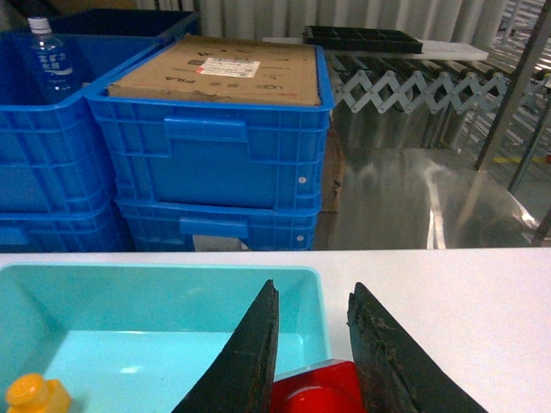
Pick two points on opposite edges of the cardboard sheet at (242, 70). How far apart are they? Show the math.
Actual span ≈ 28.9 cm
Opposite edges: (142, 65), (316, 74)
Apparent span = sqrt((316 - 142)^2 + (74 - 65)^2) = 174 px
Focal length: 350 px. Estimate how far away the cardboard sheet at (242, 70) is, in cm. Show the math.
Depth = focal length * actual span / apparent span = 350 * 28.9 / 174 = 58.1 cm
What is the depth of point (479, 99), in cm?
123.3
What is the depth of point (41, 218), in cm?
48.7
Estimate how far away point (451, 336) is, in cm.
41.6
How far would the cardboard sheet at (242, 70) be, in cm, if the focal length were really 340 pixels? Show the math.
Depth = focal length * actual span / apparent span = 340 * 28.9 / 174 = 56.5 cm
